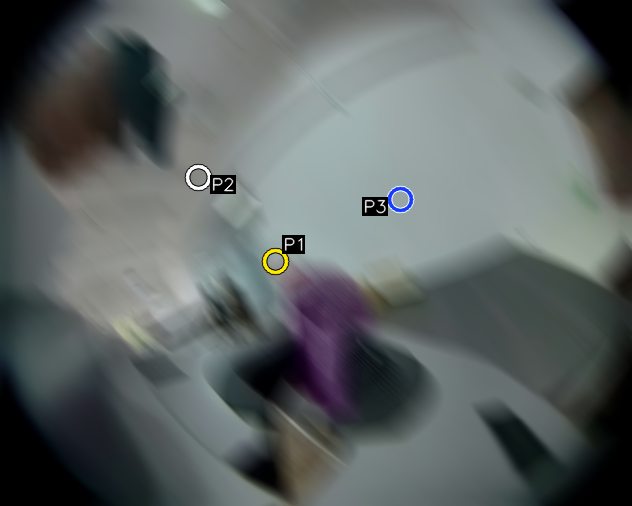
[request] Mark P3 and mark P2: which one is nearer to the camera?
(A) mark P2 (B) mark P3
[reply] (B)
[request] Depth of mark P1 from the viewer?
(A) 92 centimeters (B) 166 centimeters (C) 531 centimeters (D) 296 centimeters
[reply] (A)
